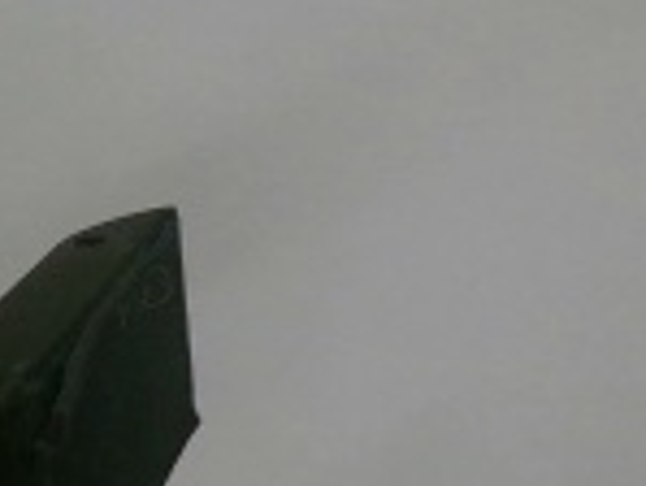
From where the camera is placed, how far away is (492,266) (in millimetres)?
253

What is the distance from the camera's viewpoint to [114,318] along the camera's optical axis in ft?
0.273

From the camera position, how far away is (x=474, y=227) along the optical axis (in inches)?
10.11

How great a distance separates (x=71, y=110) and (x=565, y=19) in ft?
0.510

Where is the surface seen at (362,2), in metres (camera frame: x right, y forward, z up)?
(0.012, 0.282, 0.072)

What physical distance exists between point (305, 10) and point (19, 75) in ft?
0.264

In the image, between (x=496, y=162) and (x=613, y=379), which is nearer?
(x=613, y=379)

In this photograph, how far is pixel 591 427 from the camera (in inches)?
9.40

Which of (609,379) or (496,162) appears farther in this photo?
(496,162)

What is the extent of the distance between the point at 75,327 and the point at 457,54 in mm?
221

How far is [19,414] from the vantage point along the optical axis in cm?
6.9

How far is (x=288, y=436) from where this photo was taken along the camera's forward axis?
22.2 centimetres

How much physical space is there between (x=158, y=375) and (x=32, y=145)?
0.161 metres

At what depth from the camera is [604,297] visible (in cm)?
25.6

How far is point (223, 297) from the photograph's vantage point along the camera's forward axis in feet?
0.764

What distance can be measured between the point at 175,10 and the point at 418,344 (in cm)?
11.3

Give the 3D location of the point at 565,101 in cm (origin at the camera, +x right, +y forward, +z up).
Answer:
(7.5, 28.4, 4.3)

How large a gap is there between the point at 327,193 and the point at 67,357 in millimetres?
178

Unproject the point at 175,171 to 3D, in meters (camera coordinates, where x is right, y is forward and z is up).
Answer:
(-0.036, 0.245, 0.018)

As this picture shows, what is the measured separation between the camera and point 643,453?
23.9cm
